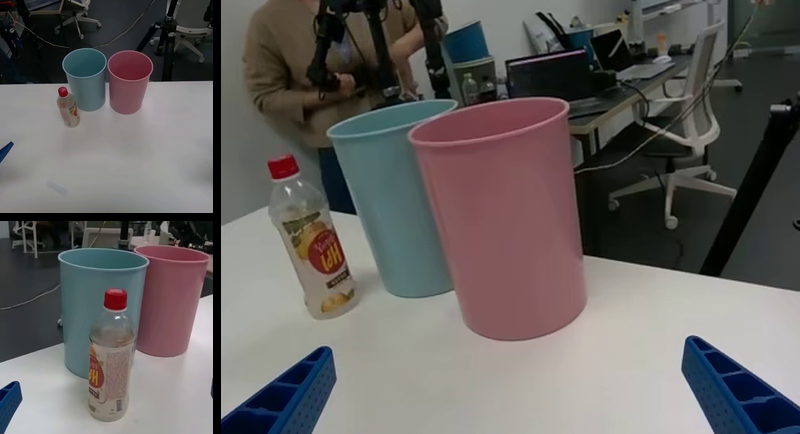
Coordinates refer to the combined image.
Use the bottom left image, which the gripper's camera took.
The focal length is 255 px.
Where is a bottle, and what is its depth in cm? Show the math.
Position in the image: (111, 359)
Edge pixels: (89, 354), (133, 355)
Apparent size = sqrt((133 - 89)^2 + (355 - 354)^2) = 44 px
Actual size: about 6.5 cm
Distance from the camera = focal length * actual size / apparent size = 255 * 6.5 / 44 = 37.7 cm
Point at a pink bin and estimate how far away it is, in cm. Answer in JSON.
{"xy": [173, 298], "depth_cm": 51.2}
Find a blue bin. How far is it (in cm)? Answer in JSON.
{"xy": [94, 301], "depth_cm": 41.4}
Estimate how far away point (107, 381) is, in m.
0.369
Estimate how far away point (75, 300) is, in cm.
42.7
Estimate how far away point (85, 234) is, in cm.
195.5
